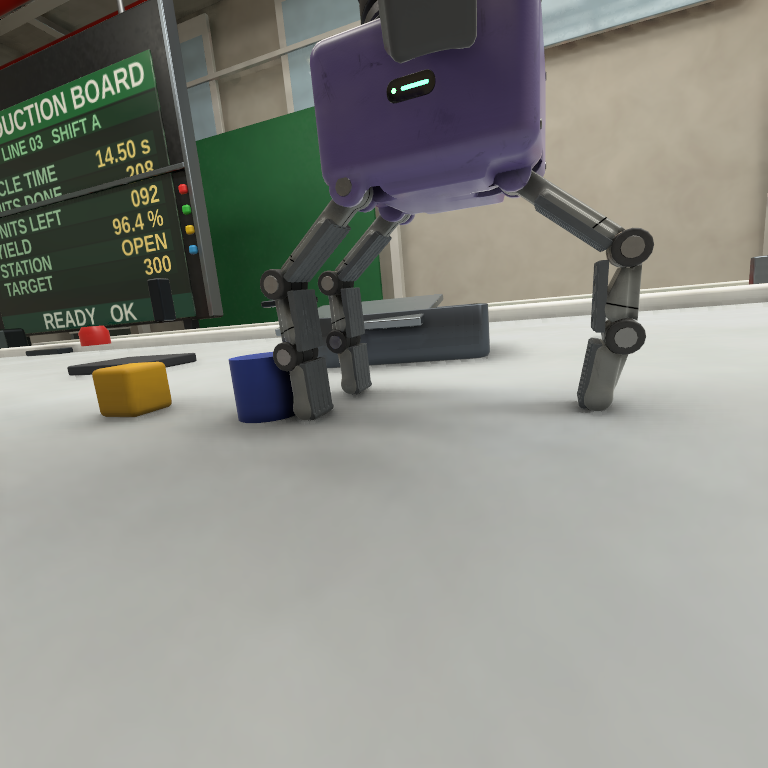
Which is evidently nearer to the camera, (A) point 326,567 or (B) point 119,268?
(A) point 326,567

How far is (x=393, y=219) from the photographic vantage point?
22.2 cm

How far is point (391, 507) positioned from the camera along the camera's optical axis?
111 mm

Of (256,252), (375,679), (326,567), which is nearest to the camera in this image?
(375,679)

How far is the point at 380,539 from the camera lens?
0.10 metres

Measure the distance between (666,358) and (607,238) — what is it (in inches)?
6.94

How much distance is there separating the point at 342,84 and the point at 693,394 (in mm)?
209

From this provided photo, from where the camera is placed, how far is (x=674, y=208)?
3.45 m

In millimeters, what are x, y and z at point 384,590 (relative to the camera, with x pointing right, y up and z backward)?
(0, -40, -78)

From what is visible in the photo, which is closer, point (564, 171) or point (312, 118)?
point (564, 171)

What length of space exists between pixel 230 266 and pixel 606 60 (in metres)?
4.20

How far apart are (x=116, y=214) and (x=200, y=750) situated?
147.57 inches

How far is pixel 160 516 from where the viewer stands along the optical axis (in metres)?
0.12

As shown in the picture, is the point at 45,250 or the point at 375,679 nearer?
the point at 375,679

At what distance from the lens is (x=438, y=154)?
15.4cm

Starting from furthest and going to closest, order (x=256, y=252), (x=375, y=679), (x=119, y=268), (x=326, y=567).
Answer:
(x=256, y=252) > (x=119, y=268) > (x=326, y=567) > (x=375, y=679)

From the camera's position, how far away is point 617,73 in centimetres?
339.2

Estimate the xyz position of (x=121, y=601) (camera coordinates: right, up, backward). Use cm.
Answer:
(-5.3, -4.4, -8.2)

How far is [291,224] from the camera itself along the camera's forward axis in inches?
176.66

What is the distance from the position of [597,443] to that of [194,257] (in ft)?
10.45

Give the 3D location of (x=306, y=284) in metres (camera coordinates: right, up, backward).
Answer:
(-0.041, 0.052, -0.213)

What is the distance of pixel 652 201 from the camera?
11.445 feet

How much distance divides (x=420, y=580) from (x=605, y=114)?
4547mm
